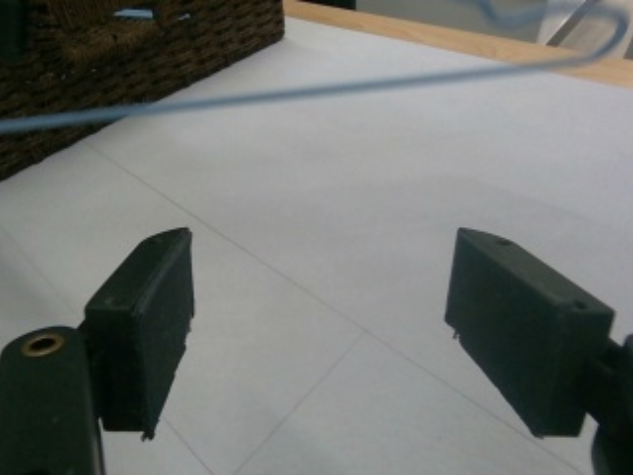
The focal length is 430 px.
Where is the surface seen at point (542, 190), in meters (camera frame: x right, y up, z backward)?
(0.137, 0.028, -0.271)

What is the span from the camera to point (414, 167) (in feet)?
0.973

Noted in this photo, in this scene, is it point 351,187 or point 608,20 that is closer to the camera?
point 351,187

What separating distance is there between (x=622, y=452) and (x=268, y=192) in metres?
0.242

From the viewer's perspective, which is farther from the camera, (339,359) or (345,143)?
(345,143)

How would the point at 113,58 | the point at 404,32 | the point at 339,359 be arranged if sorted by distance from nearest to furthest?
the point at 339,359 < the point at 113,58 < the point at 404,32

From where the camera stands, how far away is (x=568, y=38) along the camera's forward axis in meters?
1.833

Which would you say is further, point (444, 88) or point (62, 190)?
point (444, 88)

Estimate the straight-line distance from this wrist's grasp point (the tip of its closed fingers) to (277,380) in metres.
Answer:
0.102

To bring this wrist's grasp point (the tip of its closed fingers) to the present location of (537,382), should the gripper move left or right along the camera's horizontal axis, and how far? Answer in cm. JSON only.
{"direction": "right", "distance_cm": 3.9}

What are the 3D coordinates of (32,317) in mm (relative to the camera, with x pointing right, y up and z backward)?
(-157, -44, -225)

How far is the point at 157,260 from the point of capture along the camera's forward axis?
7.8 centimetres

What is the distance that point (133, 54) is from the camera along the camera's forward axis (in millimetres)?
355

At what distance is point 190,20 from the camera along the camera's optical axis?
1.246 feet

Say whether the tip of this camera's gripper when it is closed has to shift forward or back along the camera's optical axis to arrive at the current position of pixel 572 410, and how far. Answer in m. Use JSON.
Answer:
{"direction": "back", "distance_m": 0.037}

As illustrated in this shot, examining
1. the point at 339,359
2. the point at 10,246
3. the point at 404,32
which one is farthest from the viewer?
the point at 404,32

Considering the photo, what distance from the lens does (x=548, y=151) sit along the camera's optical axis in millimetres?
299

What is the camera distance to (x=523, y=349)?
3.19 inches

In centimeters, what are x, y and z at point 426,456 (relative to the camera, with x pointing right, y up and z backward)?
(4.2, -8.5, -17.0)

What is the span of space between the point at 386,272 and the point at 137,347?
18.2 centimetres

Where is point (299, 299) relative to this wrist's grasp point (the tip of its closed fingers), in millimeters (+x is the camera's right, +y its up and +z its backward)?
(-9, -26, -112)

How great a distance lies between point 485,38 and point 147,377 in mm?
519

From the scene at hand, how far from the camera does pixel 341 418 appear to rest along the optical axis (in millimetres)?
181

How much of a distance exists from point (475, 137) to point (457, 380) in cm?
19.0

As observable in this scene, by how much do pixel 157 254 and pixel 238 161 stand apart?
0.802 feet

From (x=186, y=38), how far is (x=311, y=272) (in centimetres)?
27.5

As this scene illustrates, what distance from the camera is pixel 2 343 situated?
0.214 meters
